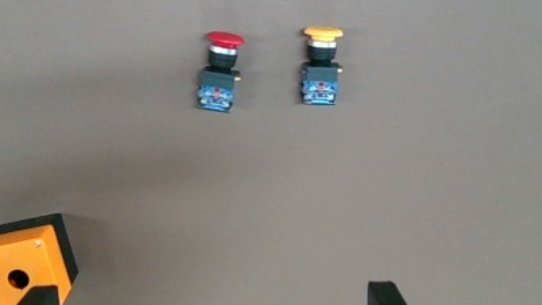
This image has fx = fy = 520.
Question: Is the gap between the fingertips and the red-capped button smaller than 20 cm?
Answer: No.

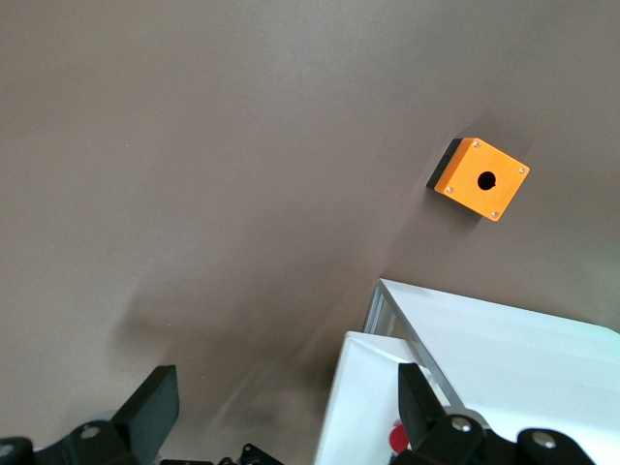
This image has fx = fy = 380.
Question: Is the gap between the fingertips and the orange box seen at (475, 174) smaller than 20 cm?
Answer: No.

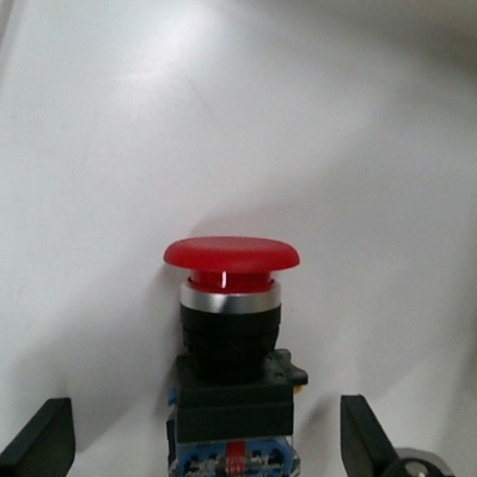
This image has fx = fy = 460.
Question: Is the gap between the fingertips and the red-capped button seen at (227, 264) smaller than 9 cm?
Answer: Yes.

